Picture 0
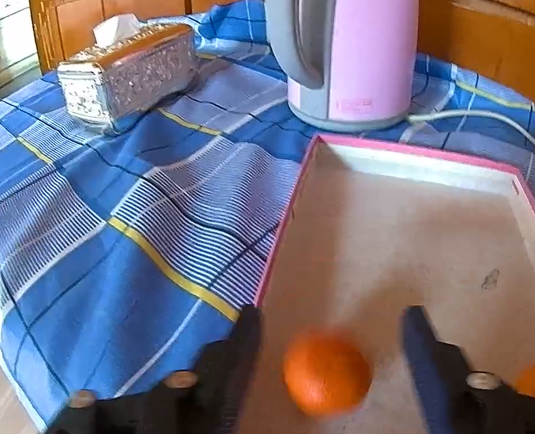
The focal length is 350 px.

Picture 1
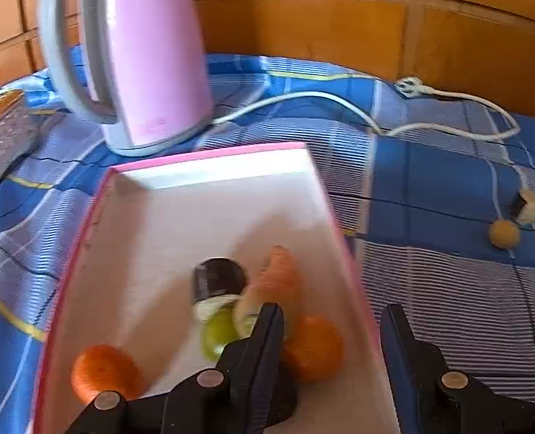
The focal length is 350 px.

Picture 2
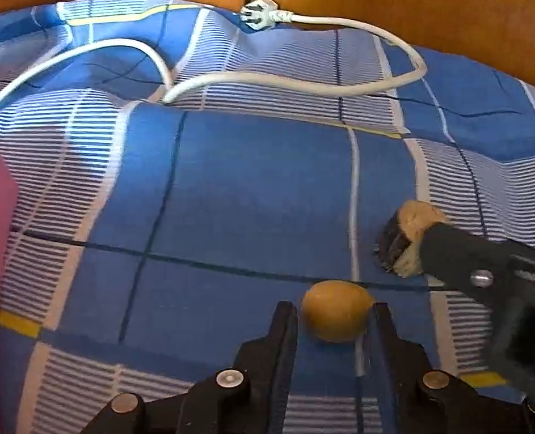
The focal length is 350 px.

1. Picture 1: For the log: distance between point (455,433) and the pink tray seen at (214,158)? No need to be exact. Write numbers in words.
twenty-nine centimetres
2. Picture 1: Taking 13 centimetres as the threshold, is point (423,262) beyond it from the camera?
yep
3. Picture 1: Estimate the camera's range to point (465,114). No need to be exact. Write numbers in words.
forty centimetres
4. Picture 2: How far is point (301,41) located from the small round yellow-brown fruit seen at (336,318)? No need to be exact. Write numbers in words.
twenty-four centimetres
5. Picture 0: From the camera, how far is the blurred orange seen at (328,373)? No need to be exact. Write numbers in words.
fourteen centimetres
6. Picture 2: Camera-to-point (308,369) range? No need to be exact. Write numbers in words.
thirteen centimetres
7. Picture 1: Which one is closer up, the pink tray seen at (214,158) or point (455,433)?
point (455,433)
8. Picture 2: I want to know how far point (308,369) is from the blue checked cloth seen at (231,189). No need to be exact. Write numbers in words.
nine centimetres
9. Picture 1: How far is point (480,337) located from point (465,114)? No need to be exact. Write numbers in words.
thirty-three centimetres
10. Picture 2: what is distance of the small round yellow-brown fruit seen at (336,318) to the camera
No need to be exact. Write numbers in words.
twelve centimetres
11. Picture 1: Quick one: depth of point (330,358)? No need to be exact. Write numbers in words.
sixteen centimetres
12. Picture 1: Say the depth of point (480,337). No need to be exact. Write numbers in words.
nineteen centimetres
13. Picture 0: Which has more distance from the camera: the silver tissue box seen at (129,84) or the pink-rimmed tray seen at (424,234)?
the silver tissue box
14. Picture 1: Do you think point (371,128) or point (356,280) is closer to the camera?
point (356,280)
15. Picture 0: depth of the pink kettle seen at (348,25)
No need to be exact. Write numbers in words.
twenty-eight centimetres
